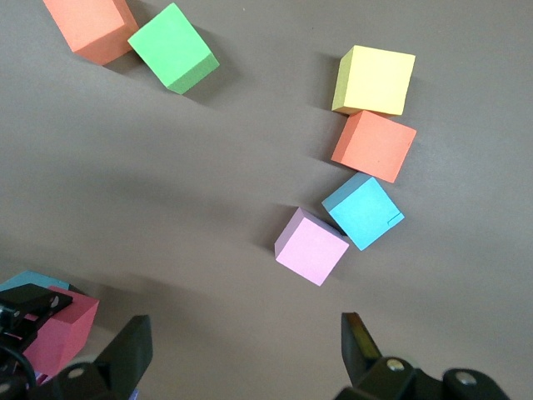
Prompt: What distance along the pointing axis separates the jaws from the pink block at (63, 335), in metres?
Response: Approximately 0.175 metres.

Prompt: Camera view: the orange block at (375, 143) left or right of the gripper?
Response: Right!

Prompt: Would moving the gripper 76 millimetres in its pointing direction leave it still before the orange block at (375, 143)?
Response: yes

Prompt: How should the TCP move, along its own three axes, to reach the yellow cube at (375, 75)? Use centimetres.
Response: In the gripper's own frame, the offset from the fingertips to the yellow cube at (375, 75) is 12.1 centimetres right, 16.8 centimetres up and 18.1 centimetres forward.

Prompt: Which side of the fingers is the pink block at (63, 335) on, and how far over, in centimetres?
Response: Roughly 21.1 centimetres left.

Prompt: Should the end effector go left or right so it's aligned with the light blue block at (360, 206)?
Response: The light blue block at (360, 206)? right.

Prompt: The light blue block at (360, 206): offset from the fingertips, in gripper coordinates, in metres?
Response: Shift 0.113 metres right, 0.032 metres up and 0.192 metres forward.

